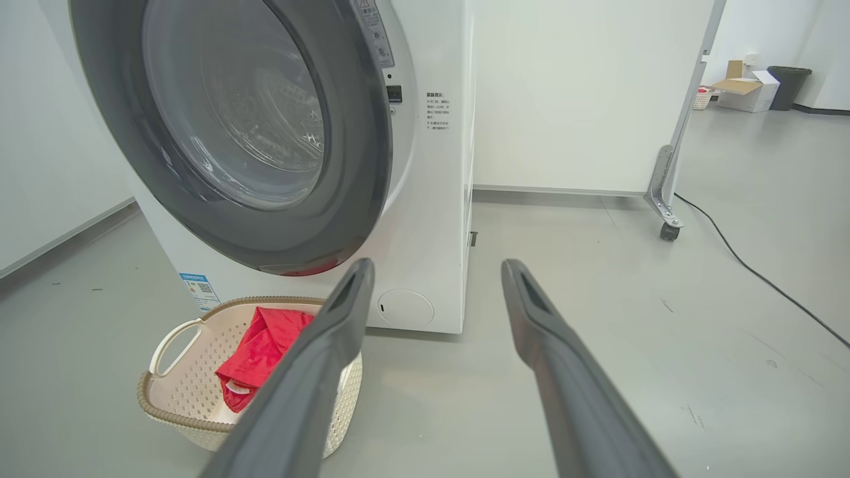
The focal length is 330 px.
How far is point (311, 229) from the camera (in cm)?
41.8
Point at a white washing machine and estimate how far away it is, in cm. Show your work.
Position in the image: (287, 105)
Opposite edges: (131, 166), (471, 166)
Apparent size = 471 - 131 = 340 px
Actual size ≈ 47.2 cm
Depth = focal length × actual size / apparent size = 330 × 47.2 / 340 = 45.8 cm
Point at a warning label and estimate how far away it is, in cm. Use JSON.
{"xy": [196, 281], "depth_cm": 60.9}
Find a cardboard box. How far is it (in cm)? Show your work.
Position in the image: (748, 93)
Opposite edges: (722, 80), (772, 100)
Apparent size = √((772 - 722)² + (100 - 80)²) = 54 px
Actual size ≈ 33.5 cm
Depth = focal length × actual size / apparent size = 330 × 33.5 / 54 = 204.7 cm
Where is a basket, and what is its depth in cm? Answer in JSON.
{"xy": [178, 394], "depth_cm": 43.5}
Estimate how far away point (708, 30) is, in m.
0.714
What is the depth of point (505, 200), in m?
1.084
